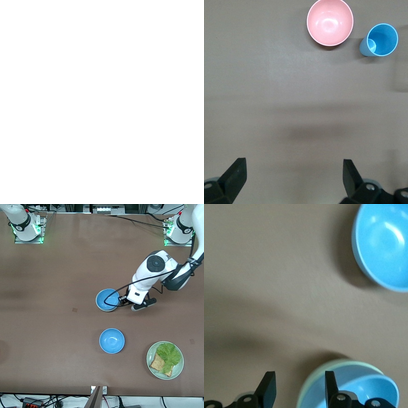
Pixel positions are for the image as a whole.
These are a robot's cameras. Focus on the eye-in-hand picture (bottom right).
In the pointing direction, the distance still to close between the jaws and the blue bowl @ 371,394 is 10.8 centimetres.
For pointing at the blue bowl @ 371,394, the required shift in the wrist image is down.
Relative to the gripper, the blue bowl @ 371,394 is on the right.
